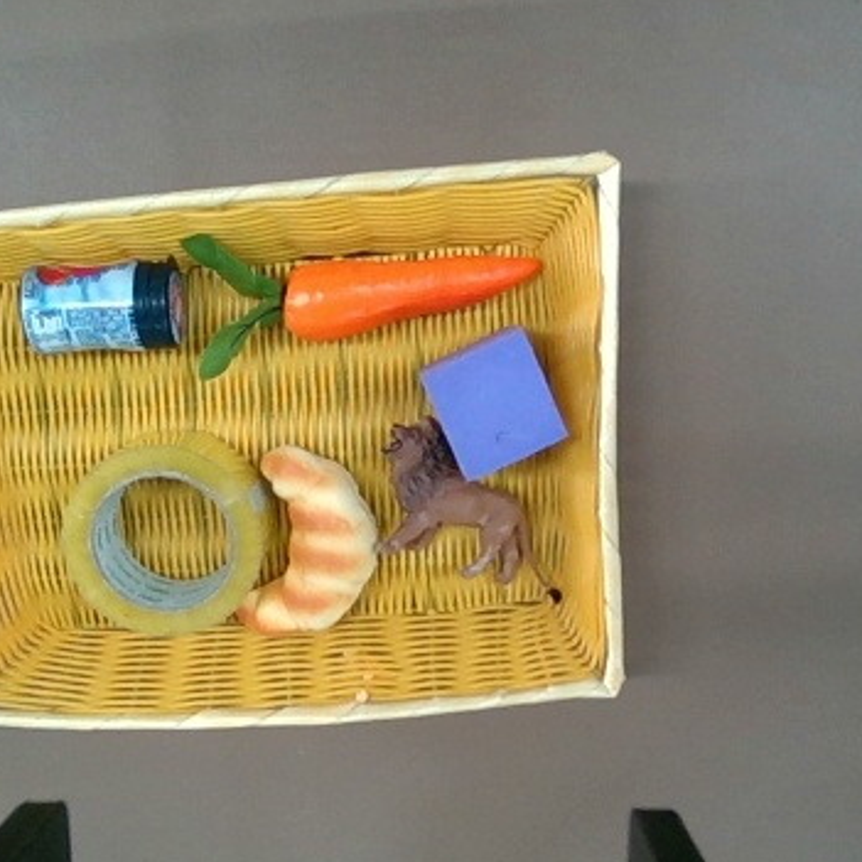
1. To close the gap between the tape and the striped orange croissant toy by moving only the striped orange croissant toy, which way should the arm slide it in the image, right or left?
left
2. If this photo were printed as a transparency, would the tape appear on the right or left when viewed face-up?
left
